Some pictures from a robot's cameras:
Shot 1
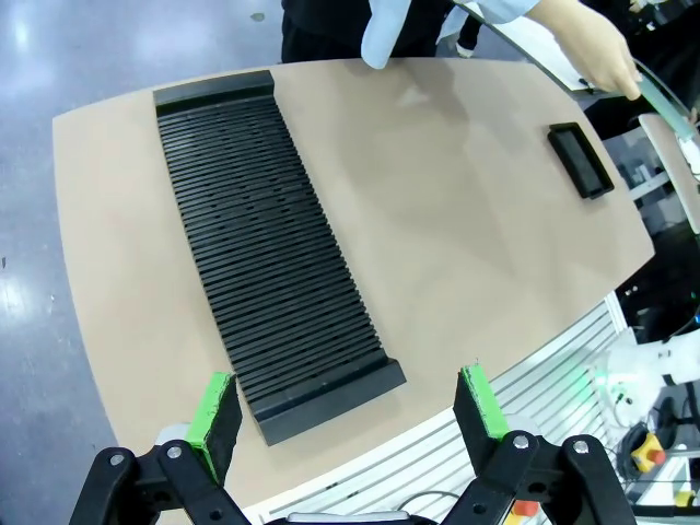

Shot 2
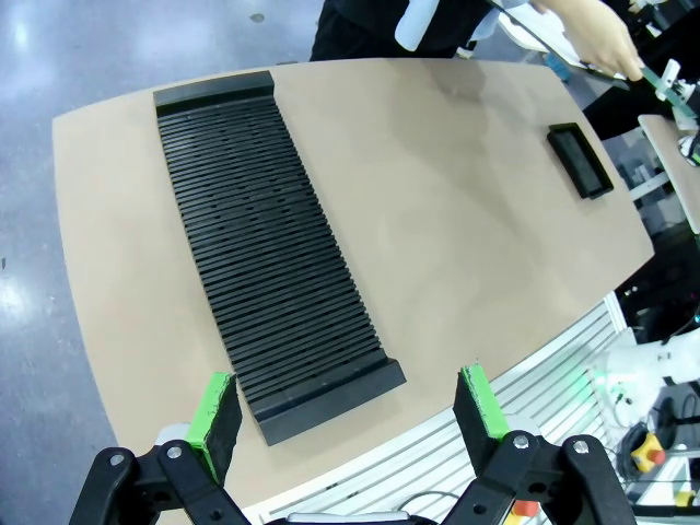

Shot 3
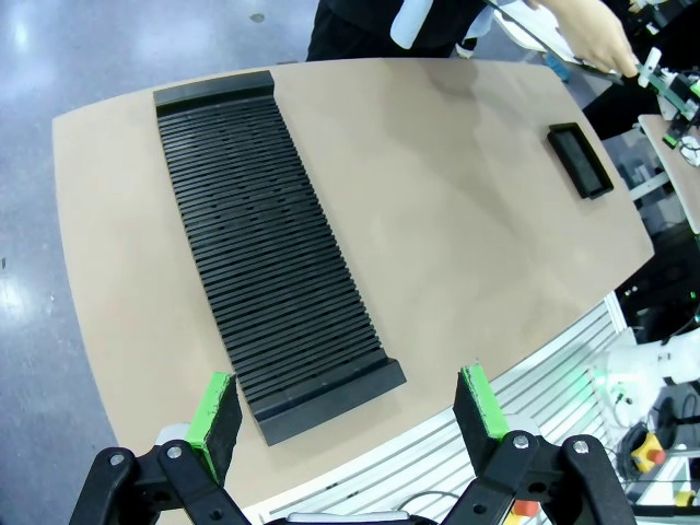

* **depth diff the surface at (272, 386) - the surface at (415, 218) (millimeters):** -168
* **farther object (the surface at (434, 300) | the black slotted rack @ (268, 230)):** surface at (434, 300)
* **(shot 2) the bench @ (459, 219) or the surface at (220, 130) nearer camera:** surface at (220, 130)
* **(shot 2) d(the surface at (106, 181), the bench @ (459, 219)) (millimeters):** 532
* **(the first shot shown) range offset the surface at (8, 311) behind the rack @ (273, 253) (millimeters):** 568
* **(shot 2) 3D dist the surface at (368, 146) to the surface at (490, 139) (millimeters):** 276
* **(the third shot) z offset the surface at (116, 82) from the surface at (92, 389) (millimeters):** 349
